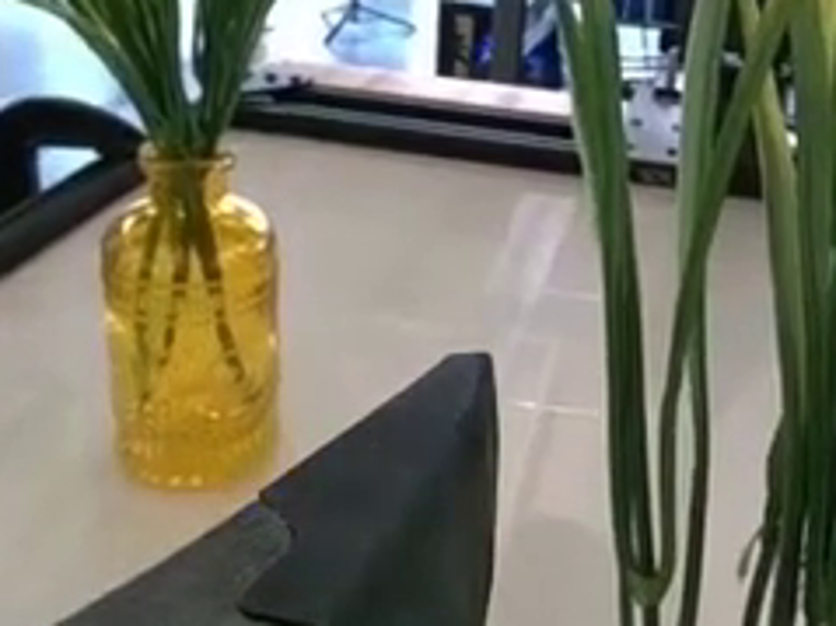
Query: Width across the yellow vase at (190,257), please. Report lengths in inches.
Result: 2.4 in
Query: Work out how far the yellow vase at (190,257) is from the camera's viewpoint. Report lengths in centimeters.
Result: 41.0 cm
